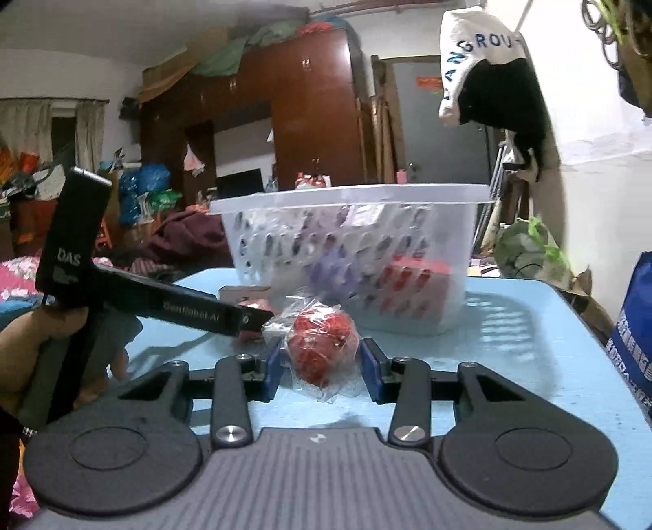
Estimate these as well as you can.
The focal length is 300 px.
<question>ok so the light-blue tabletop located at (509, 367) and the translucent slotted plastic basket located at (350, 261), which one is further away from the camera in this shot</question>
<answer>the translucent slotted plastic basket</answer>
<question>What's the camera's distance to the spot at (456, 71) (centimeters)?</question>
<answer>91.7 cm</answer>
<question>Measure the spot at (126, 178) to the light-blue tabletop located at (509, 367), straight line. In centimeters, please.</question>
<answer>367.2 cm</answer>
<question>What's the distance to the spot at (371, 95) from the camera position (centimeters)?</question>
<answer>256.1 cm</answer>
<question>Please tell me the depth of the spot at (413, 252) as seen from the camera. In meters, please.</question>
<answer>0.234 m</answer>
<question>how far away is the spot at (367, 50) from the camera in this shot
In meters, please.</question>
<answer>2.468 m</answer>
